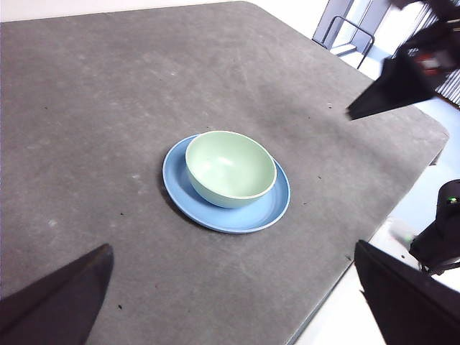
Q: Work out how far the gripper fingertips are from the bowl located at (230, 167).
A: 16.6 in
